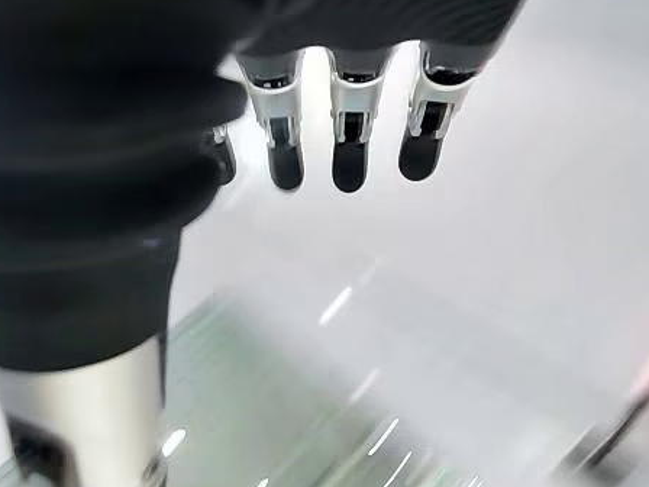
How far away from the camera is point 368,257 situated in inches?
38.97

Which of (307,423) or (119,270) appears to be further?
(307,423)

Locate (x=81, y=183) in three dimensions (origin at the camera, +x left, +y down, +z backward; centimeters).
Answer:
(3.4, -0.8, -6.5)

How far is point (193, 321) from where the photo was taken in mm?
988

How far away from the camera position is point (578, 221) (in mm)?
901

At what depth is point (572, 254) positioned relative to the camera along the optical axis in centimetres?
85.1

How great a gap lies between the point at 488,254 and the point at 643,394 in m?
0.364

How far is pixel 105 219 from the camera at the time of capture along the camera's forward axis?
7.0 cm

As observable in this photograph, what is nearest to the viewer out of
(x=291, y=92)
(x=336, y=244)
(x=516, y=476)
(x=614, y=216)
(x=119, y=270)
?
(x=119, y=270)

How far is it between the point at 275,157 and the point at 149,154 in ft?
0.401

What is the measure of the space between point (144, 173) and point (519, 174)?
1.051m

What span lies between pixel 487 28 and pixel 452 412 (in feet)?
2.200

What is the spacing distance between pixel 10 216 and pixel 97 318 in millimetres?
32

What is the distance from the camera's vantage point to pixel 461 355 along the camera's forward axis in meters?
0.769

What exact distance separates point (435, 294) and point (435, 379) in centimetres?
17.7

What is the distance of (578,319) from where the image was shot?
762 mm

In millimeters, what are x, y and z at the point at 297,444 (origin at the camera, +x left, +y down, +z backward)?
(45, 336, -735)

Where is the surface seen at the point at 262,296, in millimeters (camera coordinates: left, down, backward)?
(136, 116, -993)

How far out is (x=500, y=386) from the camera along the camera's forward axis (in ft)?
2.348

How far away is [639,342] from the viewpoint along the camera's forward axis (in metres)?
0.710

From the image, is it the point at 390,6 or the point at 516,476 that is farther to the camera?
the point at 516,476

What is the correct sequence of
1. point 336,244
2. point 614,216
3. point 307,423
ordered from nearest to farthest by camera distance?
point 307,423, point 614,216, point 336,244

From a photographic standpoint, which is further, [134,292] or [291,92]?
[291,92]
